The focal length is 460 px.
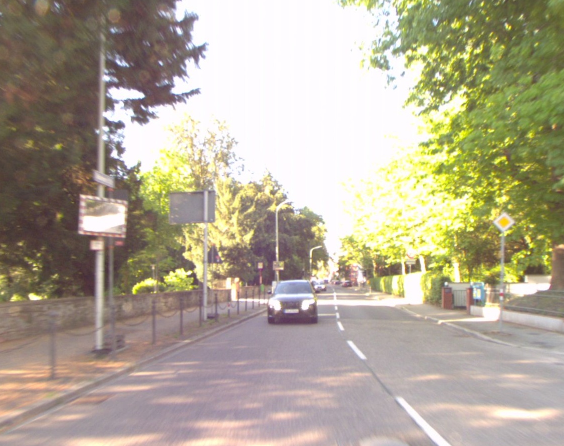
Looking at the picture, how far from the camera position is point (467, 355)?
9.90 meters

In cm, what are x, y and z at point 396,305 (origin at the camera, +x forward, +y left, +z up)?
(2925, -718, -533)

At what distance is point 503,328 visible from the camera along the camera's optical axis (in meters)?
14.7

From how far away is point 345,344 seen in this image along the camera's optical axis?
1133 cm

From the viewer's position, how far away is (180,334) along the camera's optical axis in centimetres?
1299

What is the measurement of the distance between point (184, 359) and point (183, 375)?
66.4 inches

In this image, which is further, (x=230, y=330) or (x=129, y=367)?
(x=230, y=330)

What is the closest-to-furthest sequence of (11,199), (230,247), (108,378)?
1. (108,378)
2. (11,199)
3. (230,247)

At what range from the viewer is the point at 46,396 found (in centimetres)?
603

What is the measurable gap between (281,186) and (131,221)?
167 ft

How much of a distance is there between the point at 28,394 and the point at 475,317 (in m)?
17.4

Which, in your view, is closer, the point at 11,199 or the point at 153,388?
the point at 153,388

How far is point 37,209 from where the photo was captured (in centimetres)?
1629

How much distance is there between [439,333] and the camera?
1441cm

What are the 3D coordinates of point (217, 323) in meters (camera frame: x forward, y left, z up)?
(16.29, 2.44, -3.70)

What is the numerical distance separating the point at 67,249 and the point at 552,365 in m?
14.0

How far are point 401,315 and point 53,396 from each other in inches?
699

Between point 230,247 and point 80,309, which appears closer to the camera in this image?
point 80,309

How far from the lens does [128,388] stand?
6906 mm

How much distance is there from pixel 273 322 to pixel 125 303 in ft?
18.6

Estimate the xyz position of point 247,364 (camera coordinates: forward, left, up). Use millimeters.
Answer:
(8879, 743, -2863)

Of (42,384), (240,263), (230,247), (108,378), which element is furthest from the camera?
(240,263)

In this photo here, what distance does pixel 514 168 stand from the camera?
645 inches
